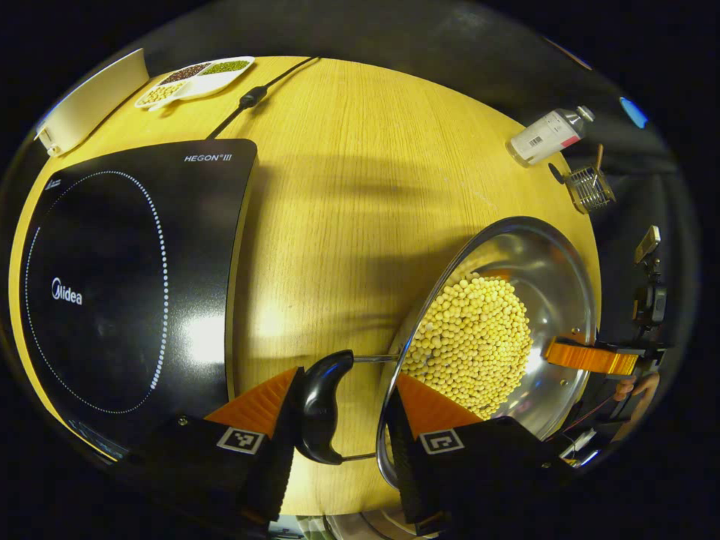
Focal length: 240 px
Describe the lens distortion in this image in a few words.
Strong fisheye distortion, dark edges

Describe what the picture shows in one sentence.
A fisheye view shows a gripper with orange fingertips at the handle of a metal pot of yellowish beans, on a wooden table with a black Midea induction cooktop.

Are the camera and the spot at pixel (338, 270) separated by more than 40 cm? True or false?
false

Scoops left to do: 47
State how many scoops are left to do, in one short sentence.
There are 47 scoops left to do.

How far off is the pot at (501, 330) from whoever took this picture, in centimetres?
20.0

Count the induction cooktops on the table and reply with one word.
One

